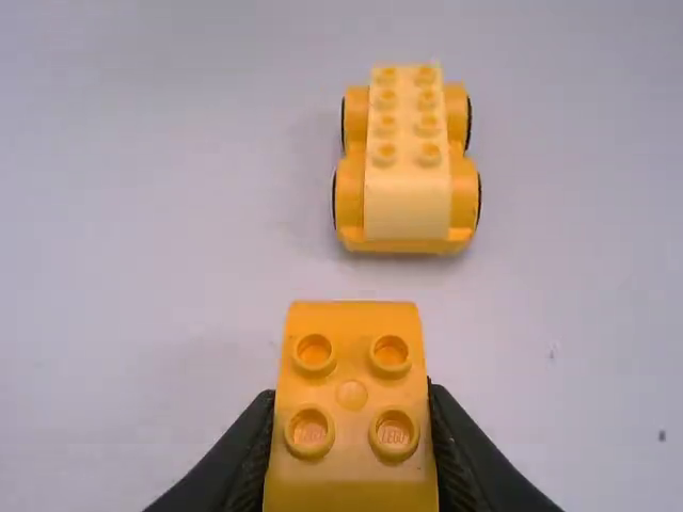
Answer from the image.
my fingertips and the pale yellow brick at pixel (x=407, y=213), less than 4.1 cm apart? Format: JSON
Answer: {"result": false}
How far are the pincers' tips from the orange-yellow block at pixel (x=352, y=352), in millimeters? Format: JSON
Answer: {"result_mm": 15}
